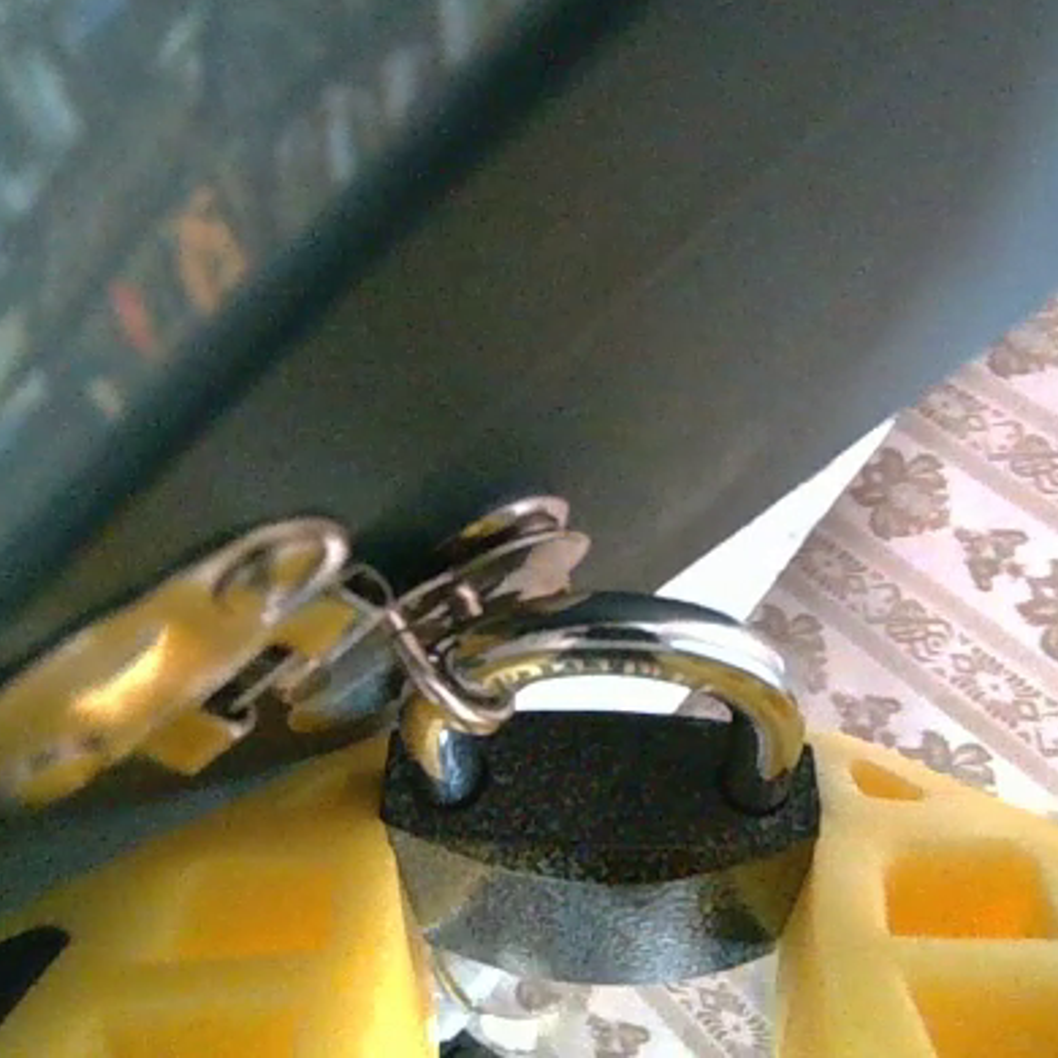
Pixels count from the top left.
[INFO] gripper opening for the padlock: 3.3 centimetres
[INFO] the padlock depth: 7.1 centimetres
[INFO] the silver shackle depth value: 6.7 centimetres
